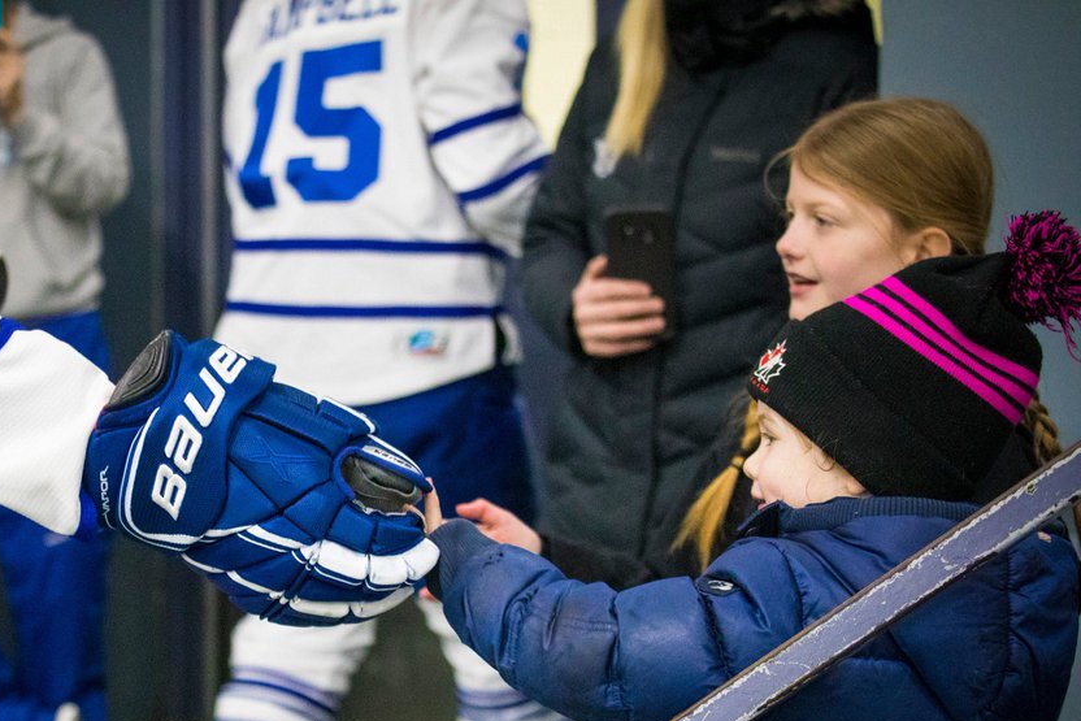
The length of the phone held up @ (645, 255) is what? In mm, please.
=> 156 millimetres
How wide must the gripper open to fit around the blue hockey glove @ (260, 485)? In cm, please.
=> 18.7 centimetres
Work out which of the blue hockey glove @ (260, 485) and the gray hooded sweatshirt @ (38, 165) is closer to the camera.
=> the blue hockey glove
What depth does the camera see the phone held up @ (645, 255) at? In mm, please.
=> 2897 millimetres
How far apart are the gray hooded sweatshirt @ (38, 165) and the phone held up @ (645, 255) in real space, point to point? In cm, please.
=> 114.3 centimetres
